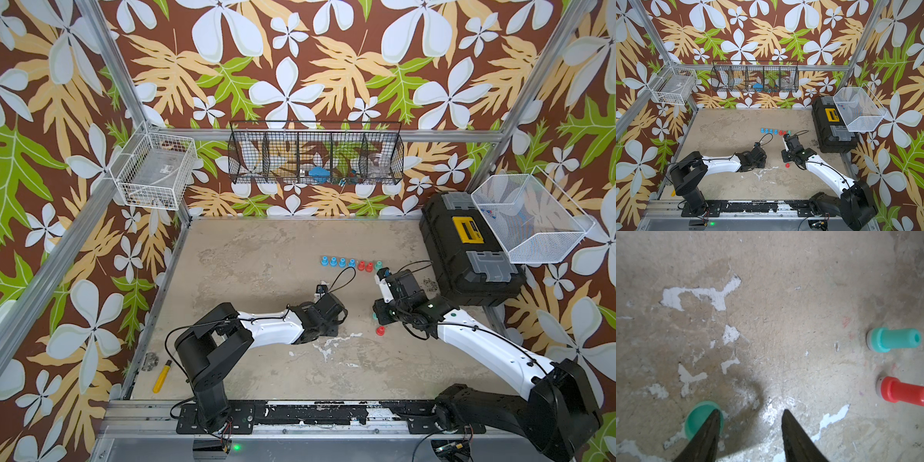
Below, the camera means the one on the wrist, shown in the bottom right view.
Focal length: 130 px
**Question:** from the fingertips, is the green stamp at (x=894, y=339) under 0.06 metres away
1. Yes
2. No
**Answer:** 2. No

